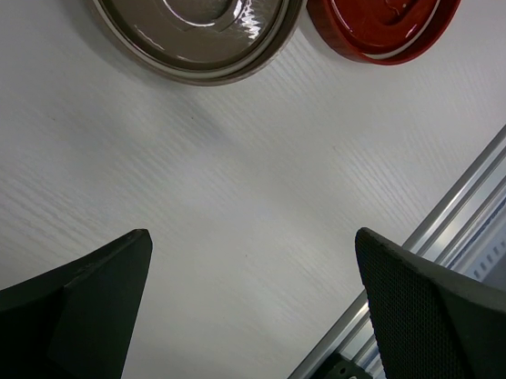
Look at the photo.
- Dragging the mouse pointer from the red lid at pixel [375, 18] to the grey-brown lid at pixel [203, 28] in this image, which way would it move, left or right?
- left
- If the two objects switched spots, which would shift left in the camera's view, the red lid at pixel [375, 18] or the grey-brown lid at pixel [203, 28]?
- the red lid
